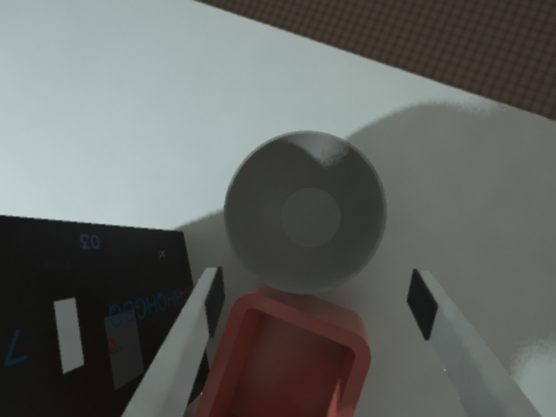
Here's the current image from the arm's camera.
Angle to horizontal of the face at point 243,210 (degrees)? 67 deg.
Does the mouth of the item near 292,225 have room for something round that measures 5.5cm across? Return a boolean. True
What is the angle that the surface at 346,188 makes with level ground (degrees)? 44 deg.
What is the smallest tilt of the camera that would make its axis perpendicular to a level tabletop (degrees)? 14 deg.
